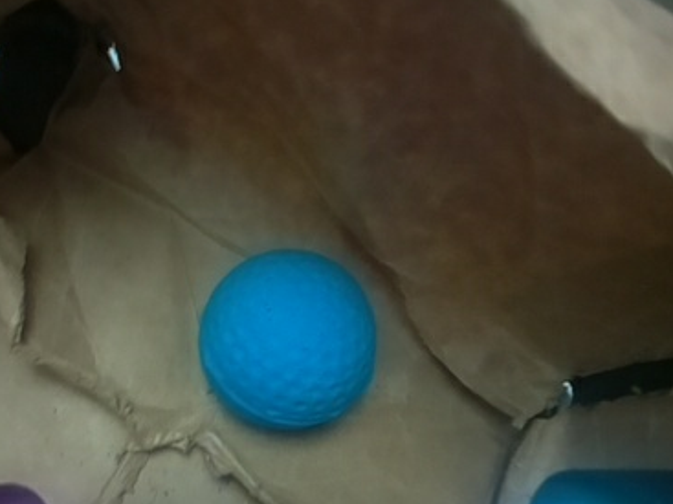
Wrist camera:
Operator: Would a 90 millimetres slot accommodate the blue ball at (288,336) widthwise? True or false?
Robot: true
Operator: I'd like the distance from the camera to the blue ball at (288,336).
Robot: 5.3 inches
